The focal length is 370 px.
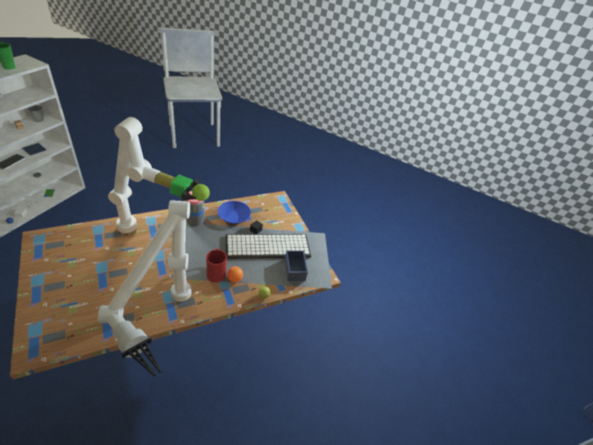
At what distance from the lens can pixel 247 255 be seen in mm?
1530

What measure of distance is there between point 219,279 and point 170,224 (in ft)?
1.127

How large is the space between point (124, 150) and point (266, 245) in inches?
25.82

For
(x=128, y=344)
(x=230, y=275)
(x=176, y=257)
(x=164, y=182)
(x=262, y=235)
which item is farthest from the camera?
(x=262, y=235)

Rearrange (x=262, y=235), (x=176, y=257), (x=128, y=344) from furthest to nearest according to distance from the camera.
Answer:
1. (x=262, y=235)
2. (x=176, y=257)
3. (x=128, y=344)

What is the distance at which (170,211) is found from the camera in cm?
116.5

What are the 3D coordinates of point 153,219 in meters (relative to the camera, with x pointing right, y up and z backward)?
(-0.622, 0.011, -1.613)

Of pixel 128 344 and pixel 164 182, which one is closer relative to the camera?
pixel 128 344

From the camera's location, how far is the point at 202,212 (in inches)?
62.82

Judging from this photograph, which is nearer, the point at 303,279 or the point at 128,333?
the point at 128,333

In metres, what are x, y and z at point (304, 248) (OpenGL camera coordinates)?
(0.034, -0.114, -1.604)

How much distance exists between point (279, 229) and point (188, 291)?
0.516 m

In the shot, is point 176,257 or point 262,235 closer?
point 176,257

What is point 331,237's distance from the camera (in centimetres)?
273.8

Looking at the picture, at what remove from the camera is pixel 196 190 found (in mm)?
1293

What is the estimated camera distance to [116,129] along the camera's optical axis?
119.4cm

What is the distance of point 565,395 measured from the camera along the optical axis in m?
2.103

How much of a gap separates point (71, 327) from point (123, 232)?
436mm

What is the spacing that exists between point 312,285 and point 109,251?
31.92 inches

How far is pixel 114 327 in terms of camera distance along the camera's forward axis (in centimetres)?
112.0

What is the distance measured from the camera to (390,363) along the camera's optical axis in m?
2.080

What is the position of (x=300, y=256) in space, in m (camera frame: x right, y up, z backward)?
(0.017, -0.141, -1.559)

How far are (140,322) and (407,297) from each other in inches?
68.21
